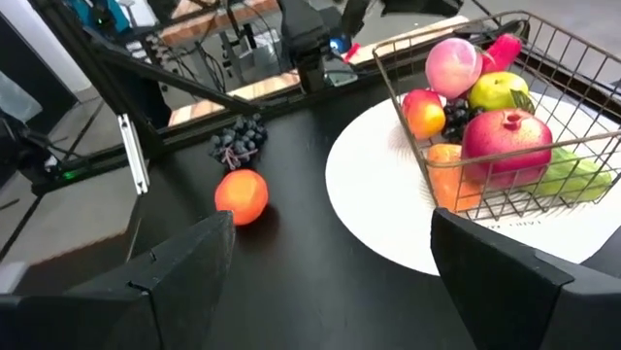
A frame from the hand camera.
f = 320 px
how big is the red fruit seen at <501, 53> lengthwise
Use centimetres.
Approx. 6.3 cm.

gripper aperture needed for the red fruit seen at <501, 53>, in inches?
Approx. 1.5 in.

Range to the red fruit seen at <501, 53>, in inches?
Approx. 17.1 in.

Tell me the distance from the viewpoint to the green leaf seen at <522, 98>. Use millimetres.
Approx. 386 mm.

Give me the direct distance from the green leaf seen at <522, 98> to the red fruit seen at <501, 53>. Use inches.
Approx. 3.4 in.

